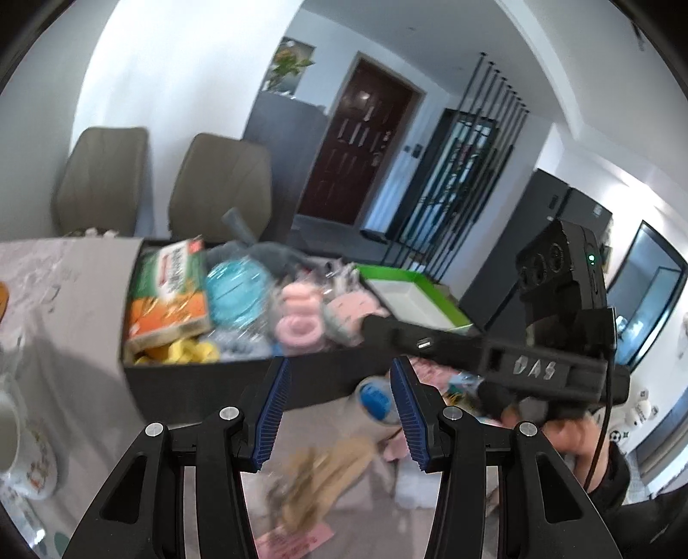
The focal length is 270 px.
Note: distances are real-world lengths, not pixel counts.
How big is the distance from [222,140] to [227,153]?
0.223 ft

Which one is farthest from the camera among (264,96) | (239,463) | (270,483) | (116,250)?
(264,96)

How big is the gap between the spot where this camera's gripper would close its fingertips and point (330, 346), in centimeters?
14.4

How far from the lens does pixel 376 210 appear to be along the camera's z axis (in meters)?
3.39

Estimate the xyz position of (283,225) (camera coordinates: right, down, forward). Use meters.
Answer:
(-0.314, -0.372, 1.384)

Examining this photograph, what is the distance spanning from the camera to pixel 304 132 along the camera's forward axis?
110.8 cm

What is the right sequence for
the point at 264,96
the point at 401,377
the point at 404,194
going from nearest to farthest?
1. the point at 401,377
2. the point at 264,96
3. the point at 404,194

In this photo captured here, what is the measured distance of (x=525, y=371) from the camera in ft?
0.28

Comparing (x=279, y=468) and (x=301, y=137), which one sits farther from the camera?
(x=301, y=137)

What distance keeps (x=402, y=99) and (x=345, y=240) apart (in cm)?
198.3

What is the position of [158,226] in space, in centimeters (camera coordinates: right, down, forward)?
(-89.9, -33.2, 105.3)

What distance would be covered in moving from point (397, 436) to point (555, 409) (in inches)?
8.35

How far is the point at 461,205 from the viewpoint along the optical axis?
231.7cm

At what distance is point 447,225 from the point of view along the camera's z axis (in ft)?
8.01

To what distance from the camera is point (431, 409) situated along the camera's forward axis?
0.08 metres

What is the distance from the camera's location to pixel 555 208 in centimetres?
171.6

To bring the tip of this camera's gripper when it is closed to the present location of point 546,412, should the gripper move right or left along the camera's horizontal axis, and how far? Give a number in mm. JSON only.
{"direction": "right", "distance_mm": 122}

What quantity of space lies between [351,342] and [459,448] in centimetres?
20.1

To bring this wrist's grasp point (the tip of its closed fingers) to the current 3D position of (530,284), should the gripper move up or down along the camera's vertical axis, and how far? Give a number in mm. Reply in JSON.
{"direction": "up", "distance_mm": 42}

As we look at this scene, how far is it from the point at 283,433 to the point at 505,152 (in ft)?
9.70

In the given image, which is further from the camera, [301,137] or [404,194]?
[404,194]

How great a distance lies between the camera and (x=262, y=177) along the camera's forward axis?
107.5cm

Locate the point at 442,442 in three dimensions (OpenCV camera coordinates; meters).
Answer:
(0.031, 0.045, 0.068)

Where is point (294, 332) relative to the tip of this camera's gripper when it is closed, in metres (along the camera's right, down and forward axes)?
(-0.046, 0.003, 0.128)

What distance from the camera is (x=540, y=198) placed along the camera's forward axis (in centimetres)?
183.4

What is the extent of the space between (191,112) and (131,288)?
107.1 cm

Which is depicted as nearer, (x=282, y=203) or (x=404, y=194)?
(x=282, y=203)
